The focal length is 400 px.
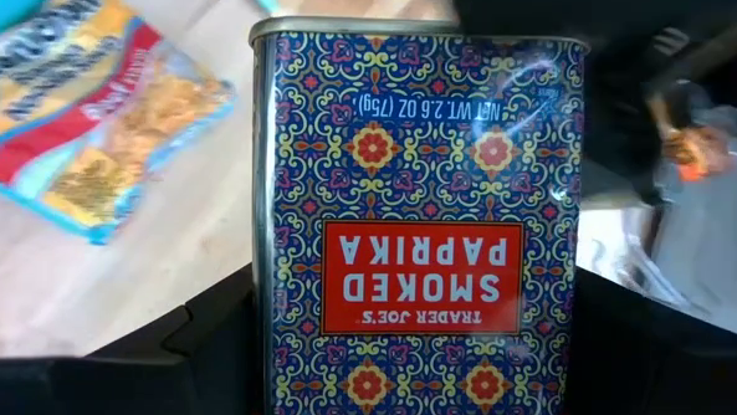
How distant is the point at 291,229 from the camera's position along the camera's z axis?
0.07 metres

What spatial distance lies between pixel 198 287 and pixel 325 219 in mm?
229

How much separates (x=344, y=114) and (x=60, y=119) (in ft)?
0.69

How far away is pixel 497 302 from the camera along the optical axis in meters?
0.07

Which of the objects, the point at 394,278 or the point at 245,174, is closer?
the point at 394,278

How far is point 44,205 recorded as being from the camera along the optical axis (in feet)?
0.69

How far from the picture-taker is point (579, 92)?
0.234 ft

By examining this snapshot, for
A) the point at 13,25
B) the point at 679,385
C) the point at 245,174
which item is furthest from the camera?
the point at 245,174

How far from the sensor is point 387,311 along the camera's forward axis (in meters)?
0.07

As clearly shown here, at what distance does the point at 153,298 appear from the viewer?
0.26m

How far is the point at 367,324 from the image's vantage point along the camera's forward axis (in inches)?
2.91

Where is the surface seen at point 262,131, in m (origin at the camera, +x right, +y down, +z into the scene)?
(-0.019, -0.013, 0.071)

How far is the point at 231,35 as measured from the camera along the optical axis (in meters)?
0.29

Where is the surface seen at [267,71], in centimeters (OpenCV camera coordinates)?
(-1.7, -2.4, 7.0)

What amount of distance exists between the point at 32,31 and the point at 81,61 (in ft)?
0.09

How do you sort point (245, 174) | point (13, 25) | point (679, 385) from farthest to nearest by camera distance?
point (245, 174), point (13, 25), point (679, 385)

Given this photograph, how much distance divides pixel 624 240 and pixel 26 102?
58.3 centimetres

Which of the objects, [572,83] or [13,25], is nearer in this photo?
[572,83]

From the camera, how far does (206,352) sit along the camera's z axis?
0.06 metres

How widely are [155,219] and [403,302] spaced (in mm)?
236

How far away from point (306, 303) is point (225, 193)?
229 millimetres

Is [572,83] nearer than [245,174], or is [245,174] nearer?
[572,83]

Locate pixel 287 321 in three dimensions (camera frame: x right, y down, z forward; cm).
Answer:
(-1.5, 2.1, 7.3)
